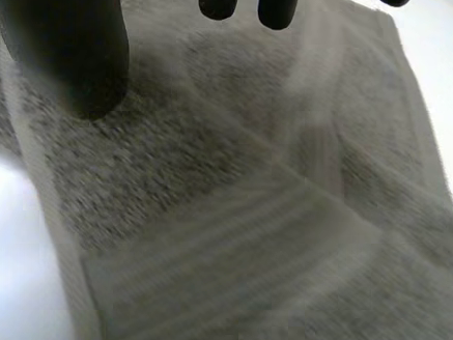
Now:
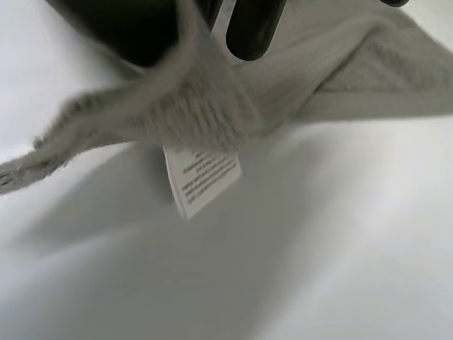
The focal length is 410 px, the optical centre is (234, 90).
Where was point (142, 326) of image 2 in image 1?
out of view
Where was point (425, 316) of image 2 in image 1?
out of view
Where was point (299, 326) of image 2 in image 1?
out of view
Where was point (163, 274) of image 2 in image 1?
out of view
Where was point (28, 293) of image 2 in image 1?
out of view
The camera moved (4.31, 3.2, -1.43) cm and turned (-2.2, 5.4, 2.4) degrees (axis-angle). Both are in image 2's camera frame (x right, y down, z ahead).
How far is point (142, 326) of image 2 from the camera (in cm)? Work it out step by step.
In image 1: out of view, so can't triangulate
Estimated depth ~ 21.9 cm
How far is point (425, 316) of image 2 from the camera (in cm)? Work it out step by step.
In image 1: out of view, so can't triangulate
Estimated depth ~ 26.4 cm
